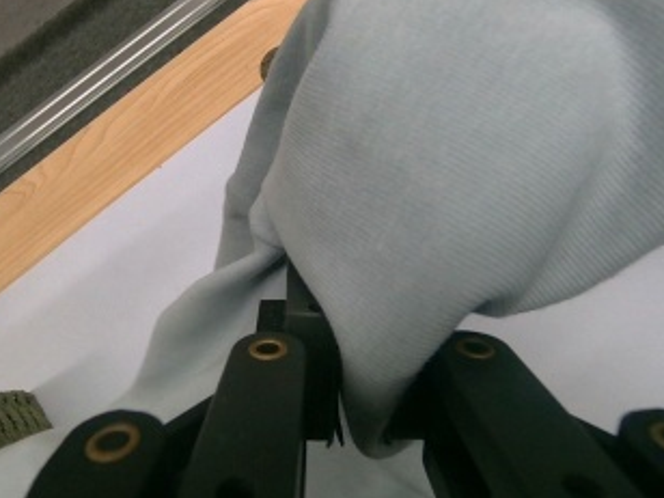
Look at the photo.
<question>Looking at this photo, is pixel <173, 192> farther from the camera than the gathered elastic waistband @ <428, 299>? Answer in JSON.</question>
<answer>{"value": null}</answer>
<question>I want to know how far pixel <507, 350> is from pixel <412, 279>. Measure in millimeters. Answer in JSON.</question>
<answer>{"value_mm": 20}</answer>
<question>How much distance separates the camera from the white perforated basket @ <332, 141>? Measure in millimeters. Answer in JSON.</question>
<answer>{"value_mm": null}</answer>
<question>Where in the image can you see the garment? Answer in JSON.</question>
<answer>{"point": [483, 151]}</answer>
